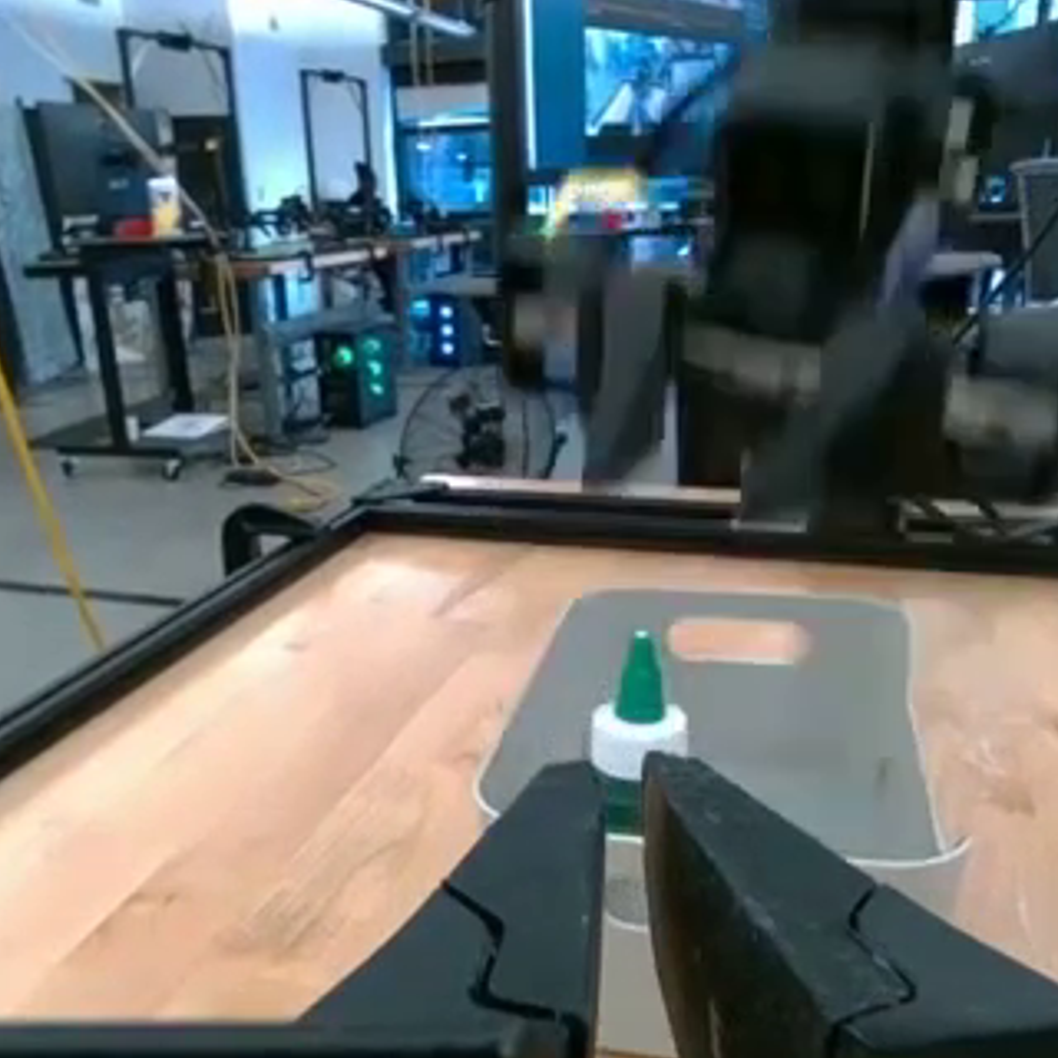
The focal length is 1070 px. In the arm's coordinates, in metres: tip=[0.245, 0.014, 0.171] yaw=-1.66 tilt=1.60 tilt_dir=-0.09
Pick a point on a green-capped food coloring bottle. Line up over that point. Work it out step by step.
Green-capped food coloring bottle: pixel (629, 705)
Spot straight below the gripper: below the image
Offset right in the image ≈ 0.024 m
Offset up in the image ≈ 0.185 m
Image right, in the arm's axes = (cos(yaw), sin(yaw)) = (cos(-1.66), sin(-1.66)) = (-0.089, -0.996)
Image up, in the arm's axes = (-sin(yaw), cos(yaw)) = (0.996, -0.089)
Move = offset right × image right + offset up × image up = 0.024 × (-0.089, -0.996) + 0.185 × (0.996, -0.089) = (0.182, -0.040) m
Goal = tip + move = (0.245, 0.014) + (0.182, -0.040) = (0.427, -0.026) m
Length of the move = √(0.182² + (-0.040)²) = 0.186 m
Lined up before the move (within 0.02 m)? 0.186 ≥ 0.02, so no
